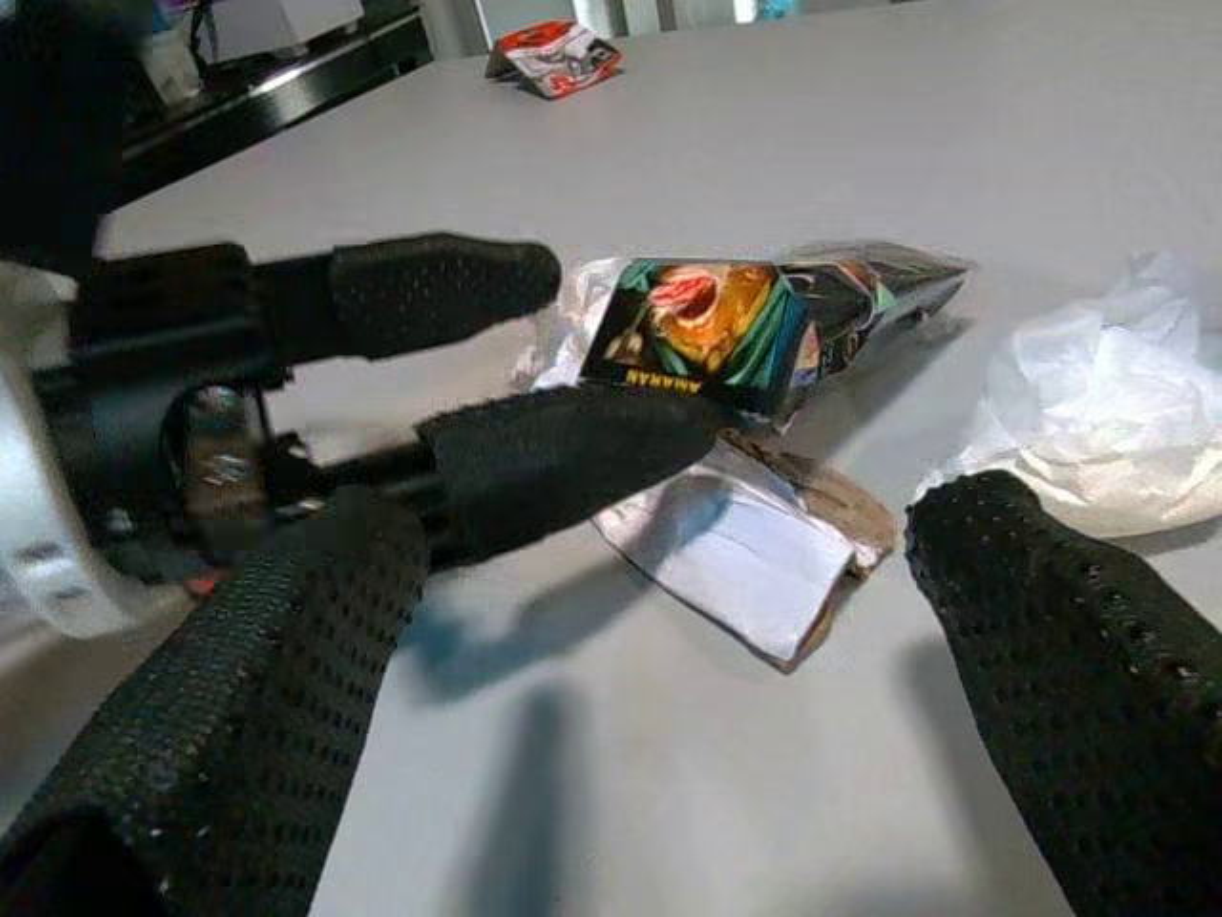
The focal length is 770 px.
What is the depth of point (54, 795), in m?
0.05
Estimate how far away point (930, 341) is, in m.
0.21
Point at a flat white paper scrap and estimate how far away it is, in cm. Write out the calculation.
Pixel: (736, 556)
Endpoints: (686, 605), (774, 477)
Span in pixels = sqrt((774 - 686)^2 + (605 - 477)^2) = 155 px
Real span ≈ 3.1 cm
Distance from the camera = focal length * real span / span in pixels = 770 * 3.1 / 155 = 15.4 cm
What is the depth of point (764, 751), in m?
0.13
